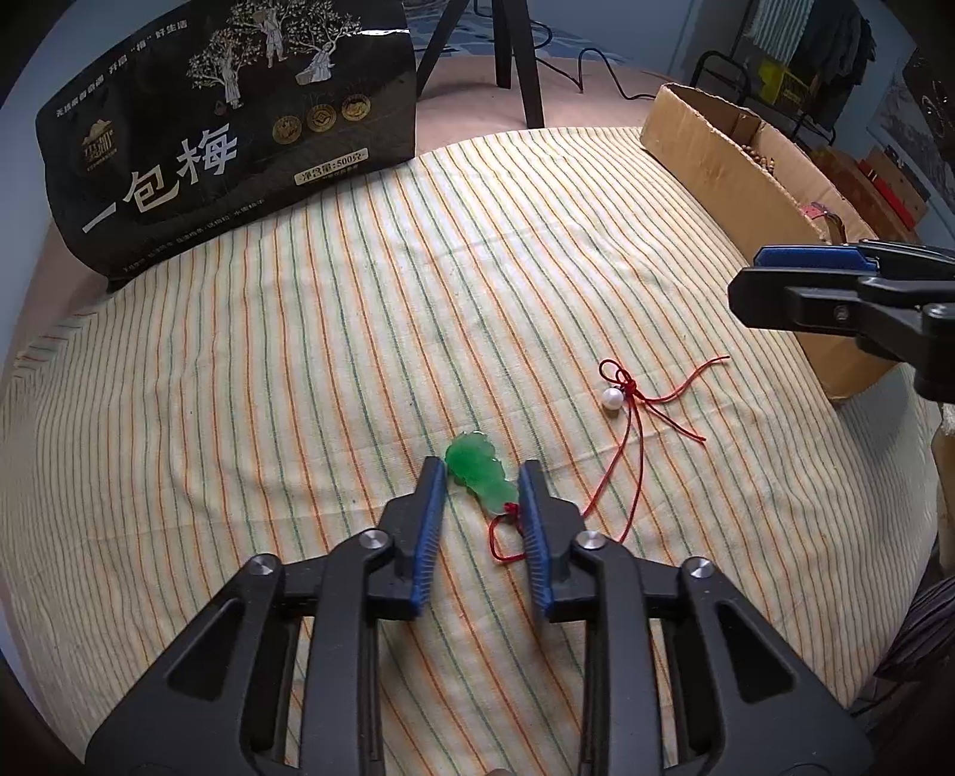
Q: Depth reading at the small white pearl bead? A rough figure will do. Don't use digits.
A: thirteen centimetres
Q: Determine whether the green pendant is narrower than 3 centimetres.
A: yes
Q: Next: overall length of the green pendant. A rough figure will do. Don't use digits.
A: three centimetres
Q: From the camera, how far is the green pendant? A rough figure will do. Don't use digits.
A: twelve centimetres
